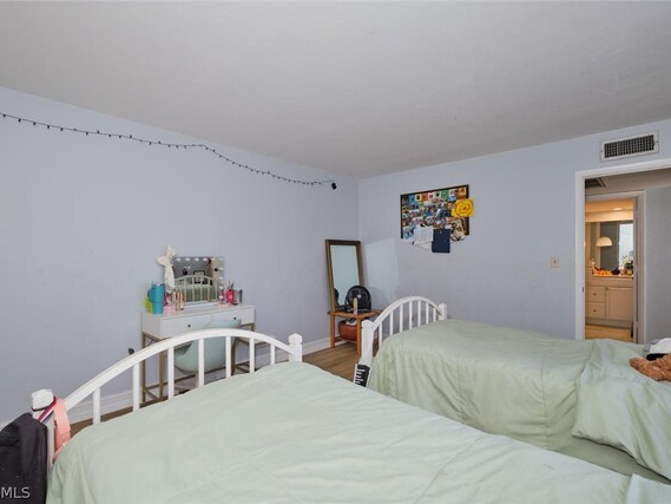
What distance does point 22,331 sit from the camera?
227cm

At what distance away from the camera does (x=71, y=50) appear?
1774 millimetres

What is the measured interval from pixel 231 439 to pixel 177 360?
1665 millimetres

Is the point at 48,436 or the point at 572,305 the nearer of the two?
the point at 48,436

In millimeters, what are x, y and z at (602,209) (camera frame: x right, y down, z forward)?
(4488, -717, 5969)

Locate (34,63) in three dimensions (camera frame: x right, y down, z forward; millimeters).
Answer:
(-1710, -1072, 1898)

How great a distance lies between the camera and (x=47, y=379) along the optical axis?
2373mm

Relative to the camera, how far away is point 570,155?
3.27 meters

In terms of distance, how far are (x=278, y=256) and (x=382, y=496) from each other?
3179mm

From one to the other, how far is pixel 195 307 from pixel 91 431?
205 cm

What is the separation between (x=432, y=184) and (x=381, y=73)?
2311mm

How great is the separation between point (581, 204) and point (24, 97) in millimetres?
4530

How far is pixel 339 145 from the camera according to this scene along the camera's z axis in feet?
11.1

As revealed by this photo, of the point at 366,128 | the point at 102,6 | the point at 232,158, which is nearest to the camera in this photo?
the point at 102,6

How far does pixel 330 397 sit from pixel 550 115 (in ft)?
8.84

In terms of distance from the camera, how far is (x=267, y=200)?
376 centimetres

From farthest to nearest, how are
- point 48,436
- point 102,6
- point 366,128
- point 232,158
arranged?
point 232,158 → point 366,128 → point 102,6 → point 48,436

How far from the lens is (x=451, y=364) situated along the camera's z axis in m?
2.02

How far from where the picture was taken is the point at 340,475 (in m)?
0.91

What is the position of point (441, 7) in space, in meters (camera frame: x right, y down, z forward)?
(0.46, -1.07, 1.53)

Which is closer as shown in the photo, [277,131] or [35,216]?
[35,216]

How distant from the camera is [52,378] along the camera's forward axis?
7.84ft
